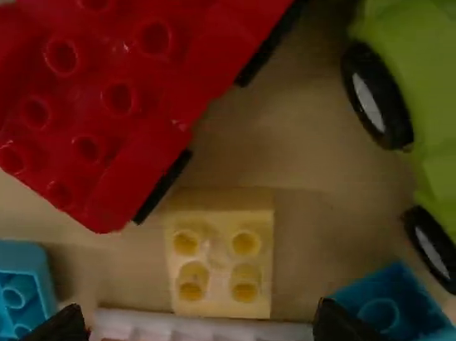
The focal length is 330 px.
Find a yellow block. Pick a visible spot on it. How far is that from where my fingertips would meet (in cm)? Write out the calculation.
Where the fingertips would meet: at (199, 319), depth ~ 9.5 cm
Yellow block: at (220, 252), depth ~ 9.3 cm
Forward = object depth - fingertip depth = 9.3 - 9.5 = -0.2 cm
Right of the fingertips ~ 0.6 cm
Down from the fingertips ~ -2.0 cm
Straight-line distance = sqrt(forward**2 + right**2 + down**2) = sqrt((-0.2)**2 + 0.6**2 + (-2.0)**2) = 2.1 cm
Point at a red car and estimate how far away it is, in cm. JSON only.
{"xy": [117, 108], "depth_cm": 7.8}
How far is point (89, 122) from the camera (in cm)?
8.1
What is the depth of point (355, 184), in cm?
10.4
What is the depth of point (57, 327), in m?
0.078
